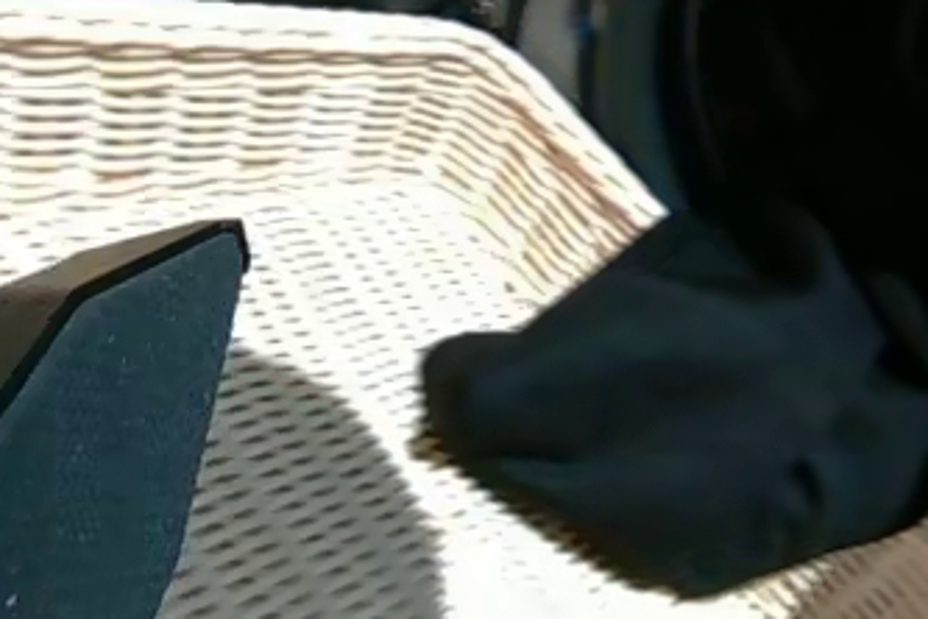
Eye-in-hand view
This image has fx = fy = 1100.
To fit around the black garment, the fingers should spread 11.7 centimeters.
